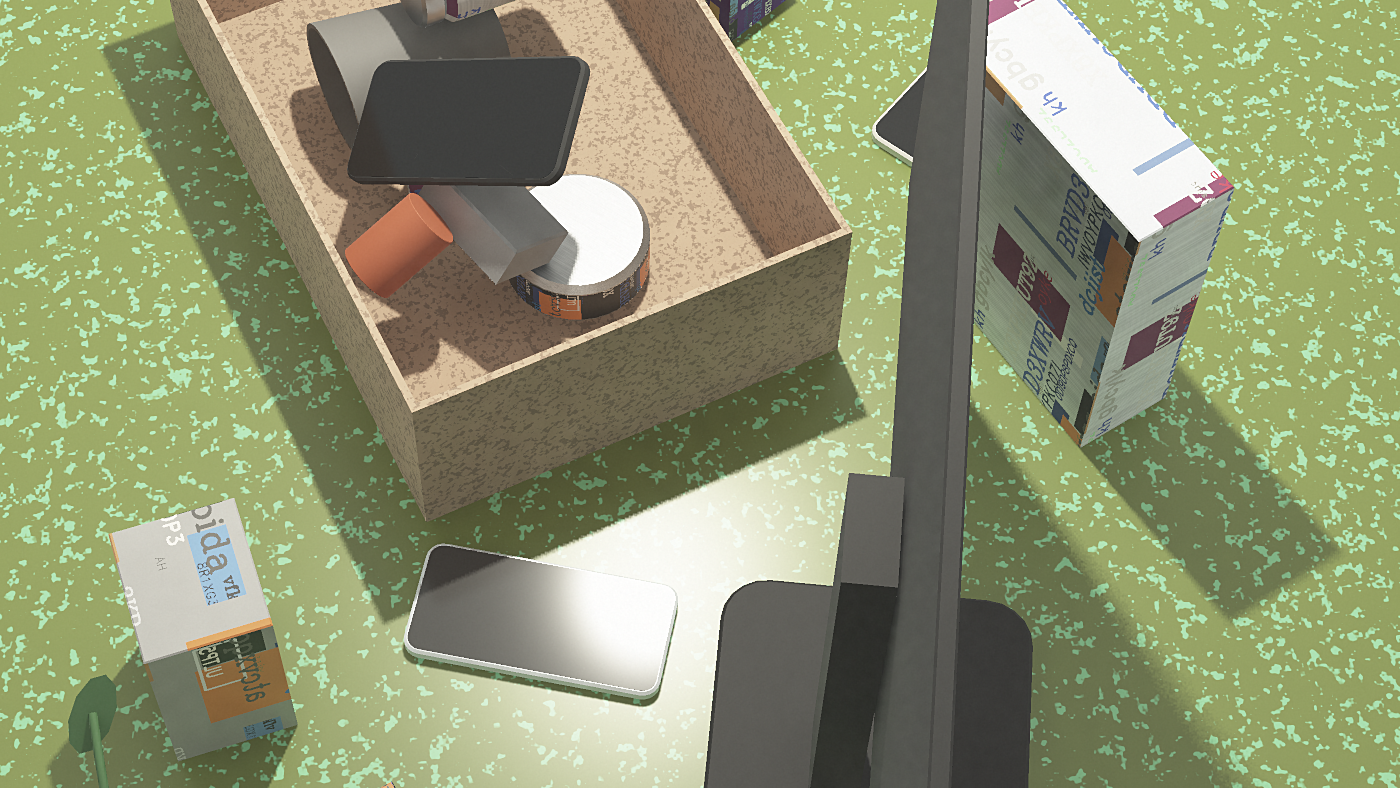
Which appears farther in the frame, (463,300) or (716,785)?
(463,300)

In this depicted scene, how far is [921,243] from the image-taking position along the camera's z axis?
128.9cm

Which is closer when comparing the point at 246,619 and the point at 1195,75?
the point at 246,619

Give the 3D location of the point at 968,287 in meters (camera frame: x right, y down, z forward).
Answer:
(0.100, -0.040, 1.010)

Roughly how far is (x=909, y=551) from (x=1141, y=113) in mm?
364

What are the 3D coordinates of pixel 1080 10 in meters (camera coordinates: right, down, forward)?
(0.239, -0.241, 1.712)

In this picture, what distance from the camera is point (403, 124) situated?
153.5 cm

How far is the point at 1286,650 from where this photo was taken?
1.486 m

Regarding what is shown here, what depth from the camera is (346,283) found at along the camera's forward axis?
1.451m

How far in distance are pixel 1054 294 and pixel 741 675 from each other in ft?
0.878

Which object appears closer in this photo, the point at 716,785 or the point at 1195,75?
the point at 716,785

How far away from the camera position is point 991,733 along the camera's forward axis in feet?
4.742

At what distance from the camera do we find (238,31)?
1684mm

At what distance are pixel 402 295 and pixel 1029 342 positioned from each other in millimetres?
364

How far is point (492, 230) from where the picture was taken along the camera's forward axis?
151.0cm

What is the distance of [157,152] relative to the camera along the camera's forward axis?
5.378 ft

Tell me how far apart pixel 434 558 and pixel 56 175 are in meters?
0.353

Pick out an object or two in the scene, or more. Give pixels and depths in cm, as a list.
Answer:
- box (203, 628): 134.3 cm
